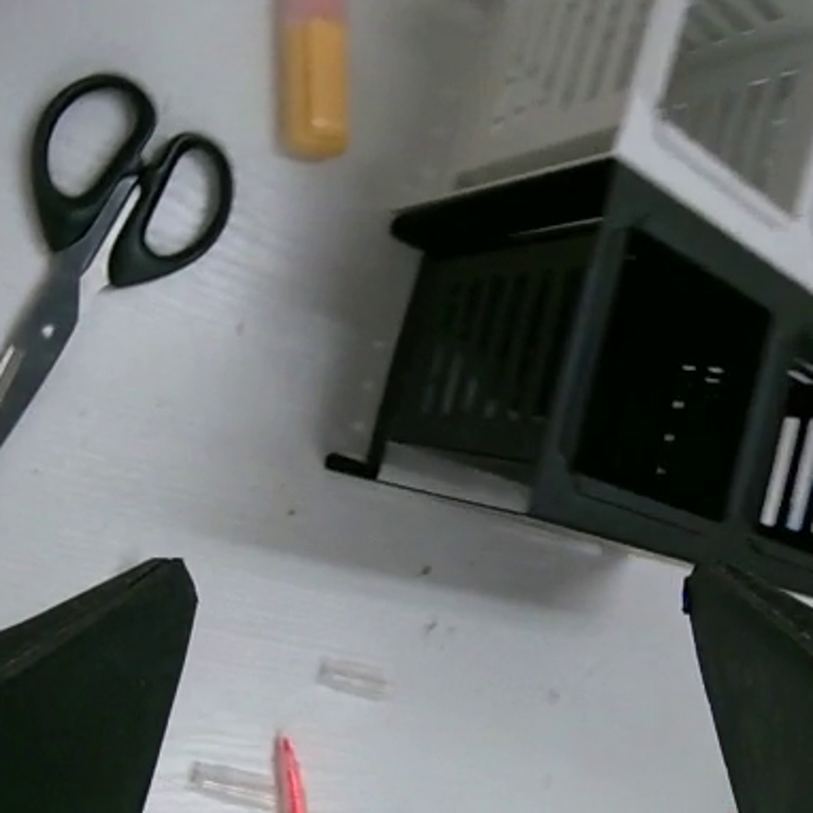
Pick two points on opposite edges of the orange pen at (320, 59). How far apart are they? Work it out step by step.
Real size ≈ 2.3 cm
Opposite edges: (282, 61), (346, 59)
Size in the image = √((346 − 282)² + (61 − 59)²) = 64 px
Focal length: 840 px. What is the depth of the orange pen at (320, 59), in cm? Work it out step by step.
Distance = focal length × real size / size in the image = 840 × 2.3 / 64 = 30.2 cm
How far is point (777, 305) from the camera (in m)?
0.285
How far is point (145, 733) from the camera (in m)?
0.129
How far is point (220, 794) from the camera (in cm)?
32.6
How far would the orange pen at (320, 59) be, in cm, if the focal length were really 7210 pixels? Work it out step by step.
Distance = focal length × real size / size in the image = 7210 × 2.3 / 64 = 259.1 cm
